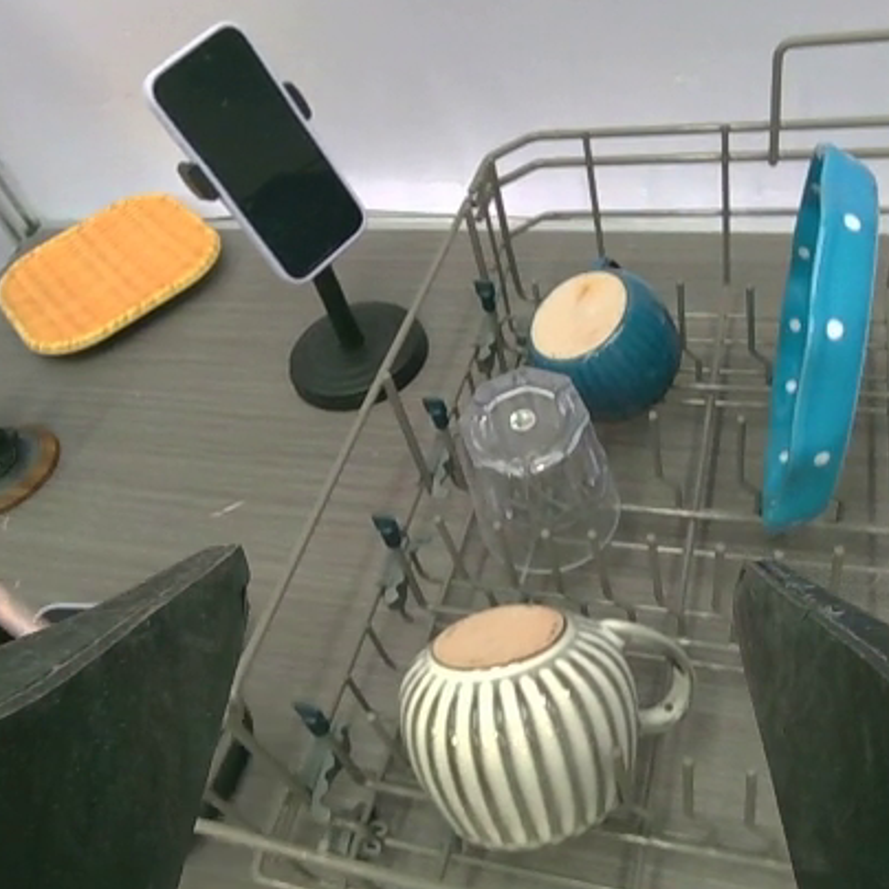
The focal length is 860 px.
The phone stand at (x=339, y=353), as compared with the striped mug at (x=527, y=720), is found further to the left in the image.
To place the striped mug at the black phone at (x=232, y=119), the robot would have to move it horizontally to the left in the image.
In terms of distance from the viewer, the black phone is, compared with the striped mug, farther.
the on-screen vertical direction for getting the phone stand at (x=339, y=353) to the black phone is up
